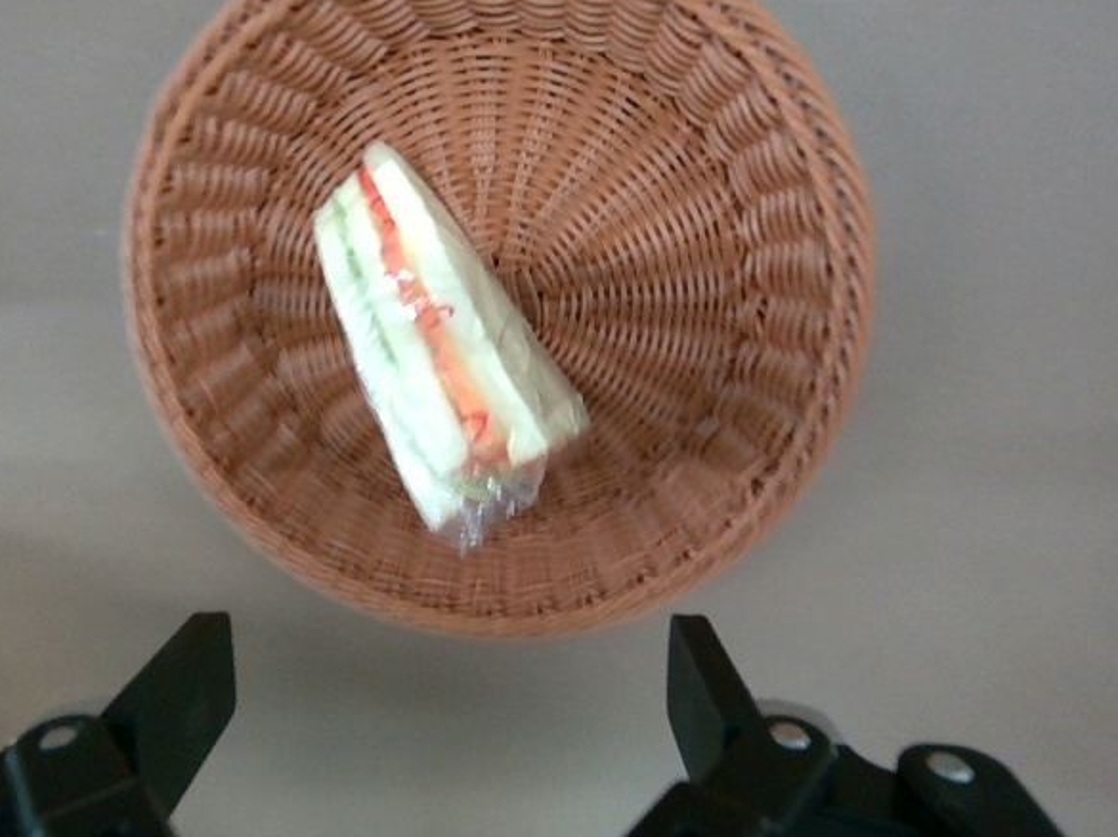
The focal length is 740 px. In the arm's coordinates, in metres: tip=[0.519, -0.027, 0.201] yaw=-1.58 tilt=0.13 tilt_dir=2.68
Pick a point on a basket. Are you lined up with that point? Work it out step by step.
Basket: pixel (736, 207)
Where the gripper would land: (487, 480)
Offset right in the picture ≈ 0.099 m
Offset up in the picture ≈ 0.079 m
Picture right, in the arm's axes = (cos(yaw), sin(yaw)) = (cos(-1.58), sin(-1.58)) = (-0.009, -1.000)
Picture up, in the arm's axes = (-sin(yaw), cos(yaw)) = (1.000, -0.009)
Move = offset right · picture right + offset up · picture up = 0.099 · (-0.009, -1.000) + 0.079 · (1.000, -0.009) = (0.078, -0.100) m
Target = tip + move = (0.519, -0.027) + (0.078, -0.100) = (0.597, -0.127) m
Length of the move = √(0.078² + (-0.100)²) = 0.127 m
Lined up (within 0.02 m)? 0.127 ≥ 0.02, so no
